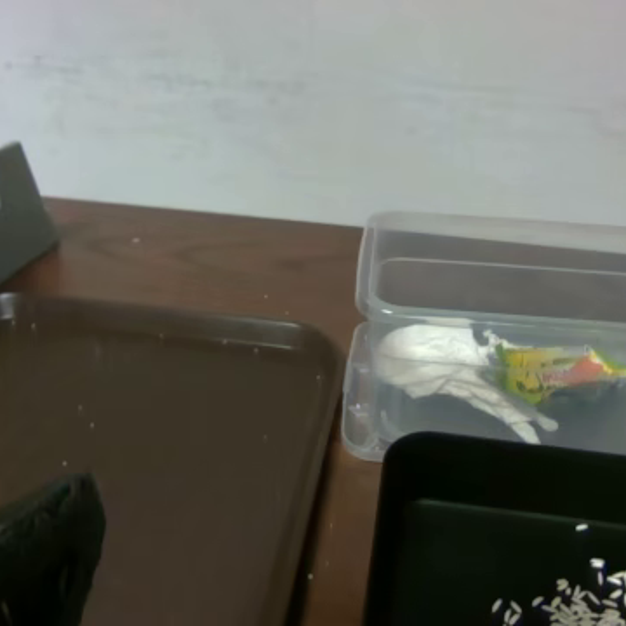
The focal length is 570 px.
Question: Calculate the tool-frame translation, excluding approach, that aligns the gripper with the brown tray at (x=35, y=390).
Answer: Left: 0.215m / down: 0.124m.

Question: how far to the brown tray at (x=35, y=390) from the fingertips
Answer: Approx. 0.340m.

